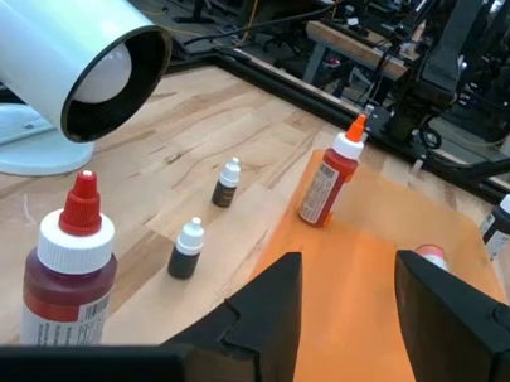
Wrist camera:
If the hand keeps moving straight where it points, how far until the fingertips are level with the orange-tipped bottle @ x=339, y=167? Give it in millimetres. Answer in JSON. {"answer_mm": 281}
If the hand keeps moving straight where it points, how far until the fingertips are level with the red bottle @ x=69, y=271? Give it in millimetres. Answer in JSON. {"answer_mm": 46}
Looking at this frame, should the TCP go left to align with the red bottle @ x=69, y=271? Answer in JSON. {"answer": true}
